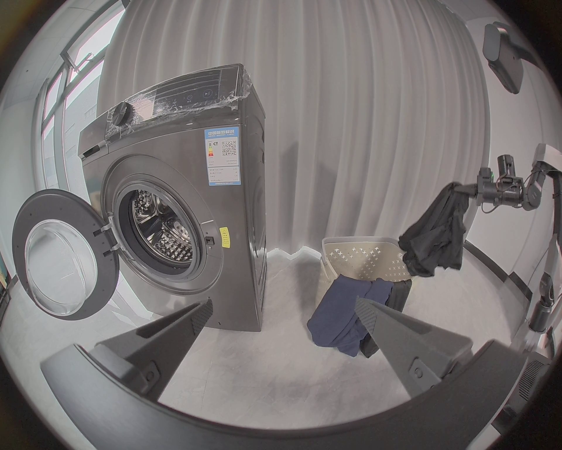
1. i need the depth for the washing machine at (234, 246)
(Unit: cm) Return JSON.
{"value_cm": 34.7}
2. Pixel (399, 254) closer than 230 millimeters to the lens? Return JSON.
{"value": false}
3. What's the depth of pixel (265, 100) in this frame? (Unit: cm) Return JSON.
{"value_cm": 62.8}
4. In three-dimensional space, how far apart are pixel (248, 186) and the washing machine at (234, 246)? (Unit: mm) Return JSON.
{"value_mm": 143}
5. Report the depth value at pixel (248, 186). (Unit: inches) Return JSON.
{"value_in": 12.0}
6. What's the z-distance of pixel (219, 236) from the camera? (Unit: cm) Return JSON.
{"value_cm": 33.7}
